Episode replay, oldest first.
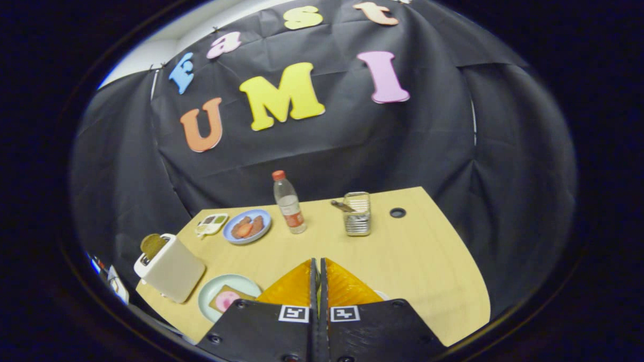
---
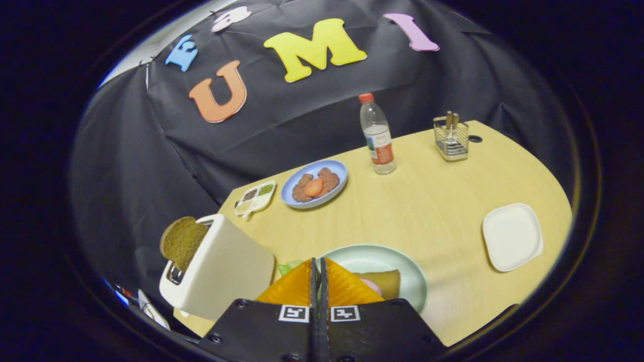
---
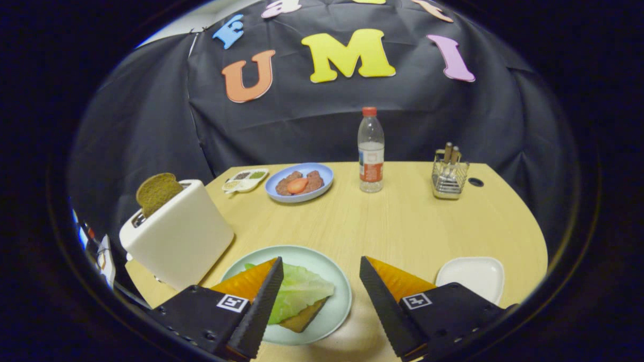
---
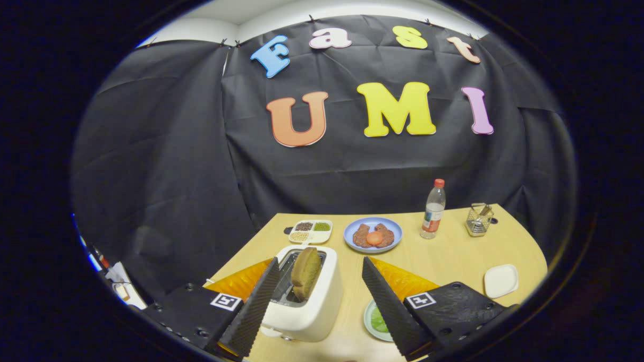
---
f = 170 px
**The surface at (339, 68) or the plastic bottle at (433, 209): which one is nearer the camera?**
the plastic bottle at (433, 209)

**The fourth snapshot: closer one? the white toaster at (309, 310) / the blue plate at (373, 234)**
the white toaster

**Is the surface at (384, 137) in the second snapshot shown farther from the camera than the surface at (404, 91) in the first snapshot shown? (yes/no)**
no

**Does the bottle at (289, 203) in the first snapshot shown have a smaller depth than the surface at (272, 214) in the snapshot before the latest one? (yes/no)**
no

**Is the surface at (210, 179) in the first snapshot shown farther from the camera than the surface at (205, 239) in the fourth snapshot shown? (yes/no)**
yes

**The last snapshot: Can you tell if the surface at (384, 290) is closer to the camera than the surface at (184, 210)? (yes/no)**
yes

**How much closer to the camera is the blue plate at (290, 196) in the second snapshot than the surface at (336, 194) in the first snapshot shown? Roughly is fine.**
0.35 m

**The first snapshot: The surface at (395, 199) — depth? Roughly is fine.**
about 0.59 m

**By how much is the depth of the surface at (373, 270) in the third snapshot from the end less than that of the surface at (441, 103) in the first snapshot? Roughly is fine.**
0.35 m

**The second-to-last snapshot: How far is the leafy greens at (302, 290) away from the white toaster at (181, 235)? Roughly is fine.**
about 0.22 m

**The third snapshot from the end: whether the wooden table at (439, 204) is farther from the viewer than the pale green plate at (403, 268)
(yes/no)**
yes

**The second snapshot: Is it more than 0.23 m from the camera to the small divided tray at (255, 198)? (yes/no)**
yes

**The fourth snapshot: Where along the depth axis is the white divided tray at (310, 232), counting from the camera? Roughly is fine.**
about 0.64 m

